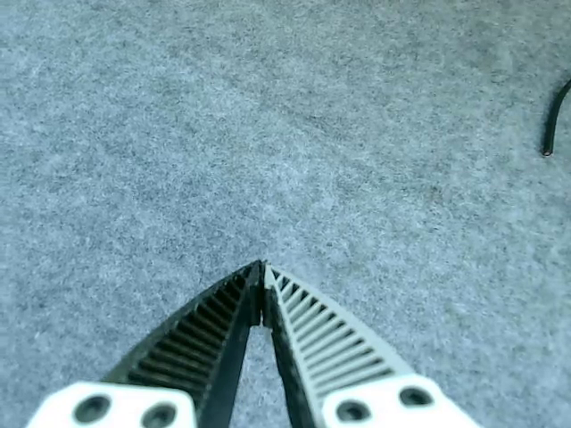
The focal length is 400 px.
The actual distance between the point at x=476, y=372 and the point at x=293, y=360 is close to 11.1 centimeters.
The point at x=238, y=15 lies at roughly 22.5 centimeters from the camera.
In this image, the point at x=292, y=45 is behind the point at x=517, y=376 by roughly 5.6 centimeters.
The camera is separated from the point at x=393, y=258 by 17.8 centimeters.
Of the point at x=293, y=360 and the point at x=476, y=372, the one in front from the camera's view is the point at x=293, y=360.
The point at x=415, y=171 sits 19.4 centimeters from the camera.
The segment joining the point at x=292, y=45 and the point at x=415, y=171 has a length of 9.6 centimeters.
